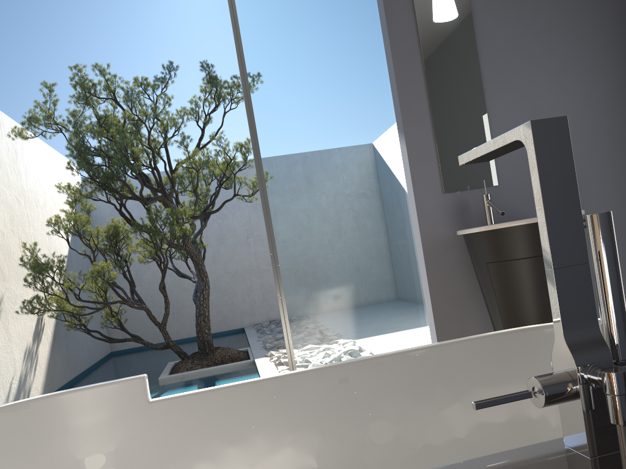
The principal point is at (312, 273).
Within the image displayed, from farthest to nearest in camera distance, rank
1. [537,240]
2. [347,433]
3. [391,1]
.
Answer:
[391,1]
[537,240]
[347,433]

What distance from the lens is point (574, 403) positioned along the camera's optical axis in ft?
2.31

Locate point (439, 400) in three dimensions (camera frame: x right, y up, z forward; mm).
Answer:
(377, -377, 1608)

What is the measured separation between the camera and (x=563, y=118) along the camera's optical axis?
70cm

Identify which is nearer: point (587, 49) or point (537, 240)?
point (537, 240)

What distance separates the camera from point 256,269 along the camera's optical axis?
9.05 meters

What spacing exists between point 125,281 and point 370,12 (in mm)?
6604

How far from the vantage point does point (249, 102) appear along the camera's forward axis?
3187mm

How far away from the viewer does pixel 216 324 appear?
8.94 m

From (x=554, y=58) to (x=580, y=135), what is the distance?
0.50 metres

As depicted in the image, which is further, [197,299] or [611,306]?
[197,299]

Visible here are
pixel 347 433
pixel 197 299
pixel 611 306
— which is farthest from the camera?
pixel 197 299

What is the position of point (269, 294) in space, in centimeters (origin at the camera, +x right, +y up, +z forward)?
(-73, -35, 908)

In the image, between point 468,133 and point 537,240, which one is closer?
point 537,240

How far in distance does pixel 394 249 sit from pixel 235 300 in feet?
19.6

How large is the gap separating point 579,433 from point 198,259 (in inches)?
222

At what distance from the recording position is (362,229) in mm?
3311

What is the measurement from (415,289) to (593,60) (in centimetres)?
184

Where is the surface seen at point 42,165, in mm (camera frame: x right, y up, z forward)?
(-3364, 1343, 6724)

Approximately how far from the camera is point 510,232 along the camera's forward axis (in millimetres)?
2660

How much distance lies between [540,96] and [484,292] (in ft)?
4.54

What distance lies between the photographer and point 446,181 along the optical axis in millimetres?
3262

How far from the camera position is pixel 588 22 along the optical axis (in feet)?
11.2
